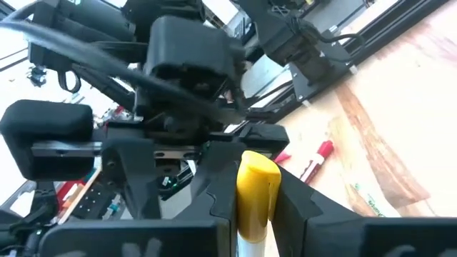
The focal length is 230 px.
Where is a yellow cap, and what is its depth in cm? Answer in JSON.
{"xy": [259, 172], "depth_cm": 7.7}
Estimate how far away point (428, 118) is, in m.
0.28
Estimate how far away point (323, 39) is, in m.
0.46
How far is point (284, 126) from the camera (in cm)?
51.0
